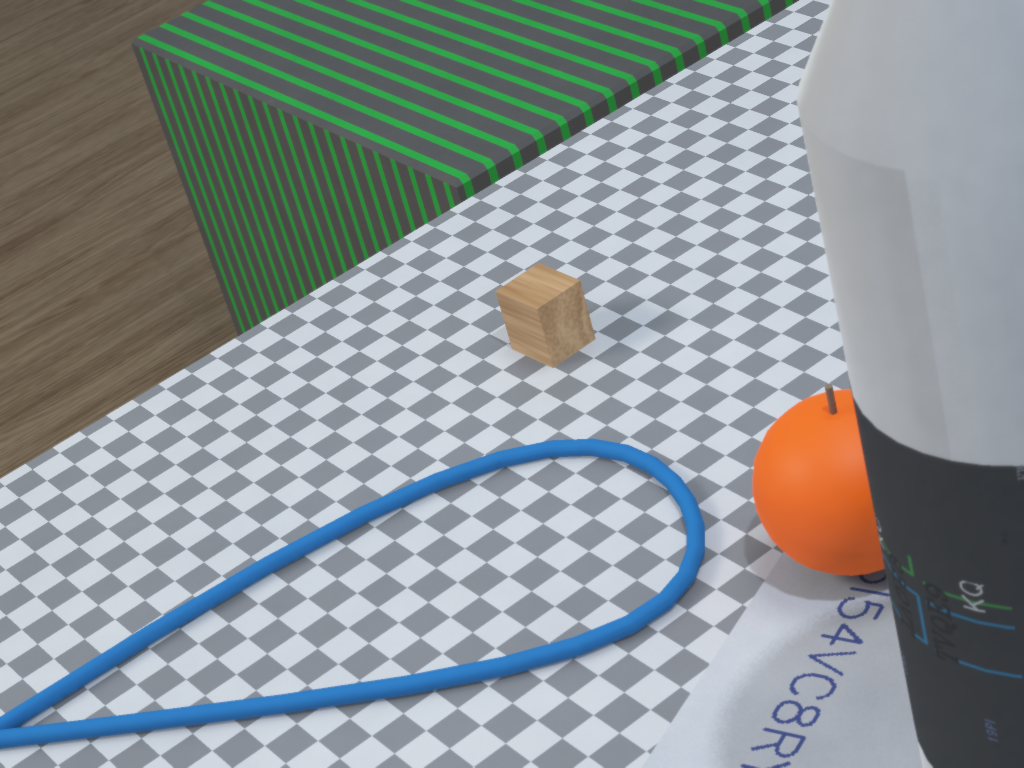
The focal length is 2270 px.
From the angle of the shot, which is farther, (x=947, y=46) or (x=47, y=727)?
(x=47, y=727)

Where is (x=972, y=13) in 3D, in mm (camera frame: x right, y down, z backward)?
(94, -76, -463)

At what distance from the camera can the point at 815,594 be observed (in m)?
0.729

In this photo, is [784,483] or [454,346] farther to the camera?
[454,346]

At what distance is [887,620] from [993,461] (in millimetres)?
208

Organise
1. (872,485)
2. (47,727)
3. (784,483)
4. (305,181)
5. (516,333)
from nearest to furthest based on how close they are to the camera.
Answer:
(872,485)
(784,483)
(47,727)
(516,333)
(305,181)

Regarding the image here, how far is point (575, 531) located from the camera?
786 mm

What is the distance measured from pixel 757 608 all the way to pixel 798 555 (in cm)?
2.5

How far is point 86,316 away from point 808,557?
6.269 ft

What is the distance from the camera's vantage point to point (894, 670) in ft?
2.267

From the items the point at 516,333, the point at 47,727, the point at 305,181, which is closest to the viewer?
the point at 47,727

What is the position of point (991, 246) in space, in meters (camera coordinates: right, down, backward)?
(0.101, -0.029, -0.477)

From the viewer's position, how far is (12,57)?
3.205 metres

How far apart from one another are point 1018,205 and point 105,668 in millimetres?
418

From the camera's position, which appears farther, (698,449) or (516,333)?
(516,333)

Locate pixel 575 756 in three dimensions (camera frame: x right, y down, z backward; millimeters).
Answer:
(19, 114, -694)

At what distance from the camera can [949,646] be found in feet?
1.824

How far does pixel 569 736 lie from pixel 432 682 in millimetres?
54

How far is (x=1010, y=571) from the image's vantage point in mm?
528

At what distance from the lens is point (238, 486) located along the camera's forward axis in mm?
858

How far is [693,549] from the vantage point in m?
0.753

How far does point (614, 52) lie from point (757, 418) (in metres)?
1.035

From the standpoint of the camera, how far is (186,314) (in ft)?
8.146
